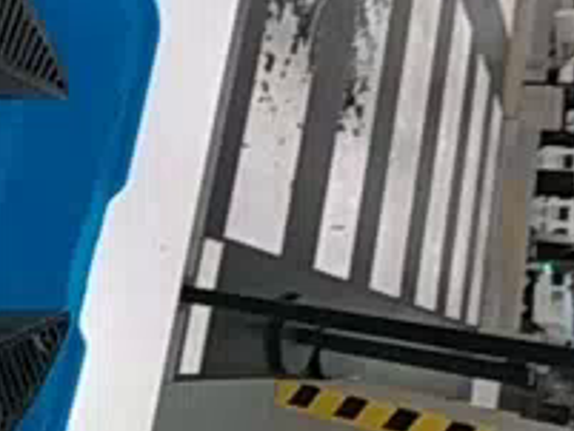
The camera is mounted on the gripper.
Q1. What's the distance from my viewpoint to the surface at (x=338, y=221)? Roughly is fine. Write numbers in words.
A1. two hundred seventy-seven centimetres

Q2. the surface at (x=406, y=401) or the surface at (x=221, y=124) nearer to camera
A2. the surface at (x=221, y=124)

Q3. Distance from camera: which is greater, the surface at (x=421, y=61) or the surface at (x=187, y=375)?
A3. the surface at (x=421, y=61)

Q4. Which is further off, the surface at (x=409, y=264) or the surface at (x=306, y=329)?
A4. the surface at (x=409, y=264)

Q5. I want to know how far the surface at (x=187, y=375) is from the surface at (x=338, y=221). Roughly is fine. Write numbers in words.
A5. one hundred fifteen centimetres

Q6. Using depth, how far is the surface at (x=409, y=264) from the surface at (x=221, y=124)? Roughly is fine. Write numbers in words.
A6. two hundred twenty-four centimetres

